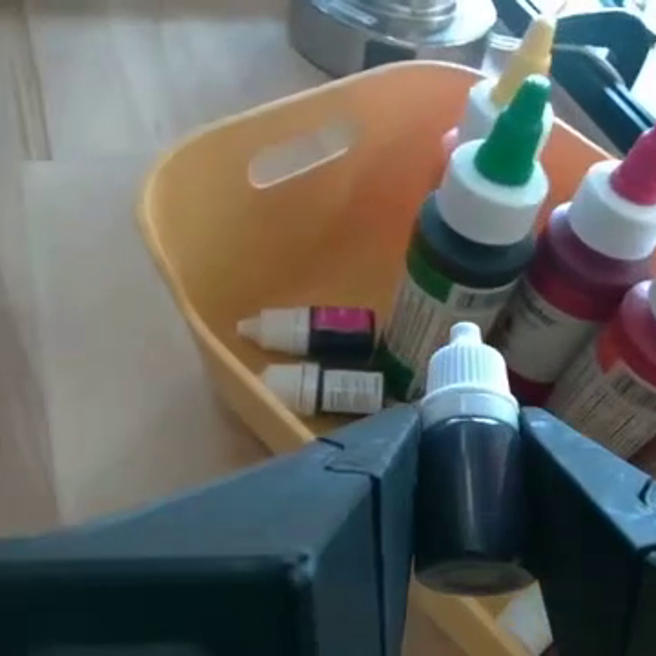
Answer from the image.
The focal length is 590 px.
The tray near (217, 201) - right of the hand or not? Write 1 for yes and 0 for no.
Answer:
0
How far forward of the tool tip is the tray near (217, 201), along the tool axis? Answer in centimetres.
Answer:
8.3cm
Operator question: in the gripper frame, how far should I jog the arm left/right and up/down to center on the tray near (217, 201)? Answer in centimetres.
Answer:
left: 7.0cm / up: 3.0cm
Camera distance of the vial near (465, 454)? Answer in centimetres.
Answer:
9.3cm
